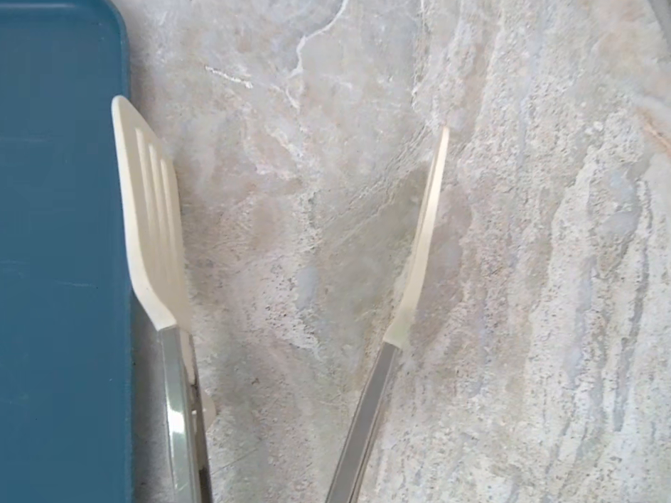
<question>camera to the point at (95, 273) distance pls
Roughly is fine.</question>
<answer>Depth: 22 centimeters.</answer>
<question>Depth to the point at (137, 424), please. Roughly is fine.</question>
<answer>21 centimeters.</answer>
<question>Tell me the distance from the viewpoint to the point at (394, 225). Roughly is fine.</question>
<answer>I'd estimate 24 centimeters.</answer>
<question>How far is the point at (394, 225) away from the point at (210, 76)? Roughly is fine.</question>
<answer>My estimate is 13 centimeters.</answer>
